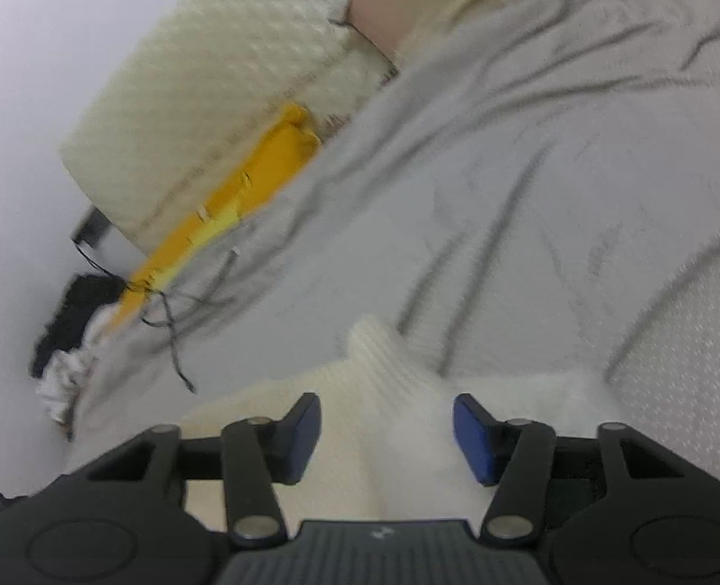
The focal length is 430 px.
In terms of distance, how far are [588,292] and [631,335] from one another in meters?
0.044

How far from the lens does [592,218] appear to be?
24.5cm

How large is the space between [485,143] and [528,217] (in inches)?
5.69

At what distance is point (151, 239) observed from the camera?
111.4 cm

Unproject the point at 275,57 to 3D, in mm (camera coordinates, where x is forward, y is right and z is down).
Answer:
(883, -203, -544)

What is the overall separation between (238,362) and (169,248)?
1.963ft

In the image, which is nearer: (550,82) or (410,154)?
(550,82)

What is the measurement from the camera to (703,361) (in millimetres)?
136

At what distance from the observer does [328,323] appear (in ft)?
1.241

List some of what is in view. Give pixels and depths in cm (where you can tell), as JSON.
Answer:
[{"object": "grey bedsheet", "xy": [582, 173], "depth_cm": 28.1}, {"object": "cream knit sweater", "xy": [378, 371]}]

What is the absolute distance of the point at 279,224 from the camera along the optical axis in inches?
23.93

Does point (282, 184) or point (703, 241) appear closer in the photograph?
point (703, 241)

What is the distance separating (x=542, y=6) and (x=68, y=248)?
1.489 metres

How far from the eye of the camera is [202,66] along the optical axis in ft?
2.908

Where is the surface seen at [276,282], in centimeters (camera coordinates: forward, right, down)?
(56.1, -11.0, -1.3)

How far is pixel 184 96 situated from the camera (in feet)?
3.023

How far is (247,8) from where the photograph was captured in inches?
32.24

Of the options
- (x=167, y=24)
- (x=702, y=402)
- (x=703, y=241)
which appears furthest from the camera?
(x=167, y=24)
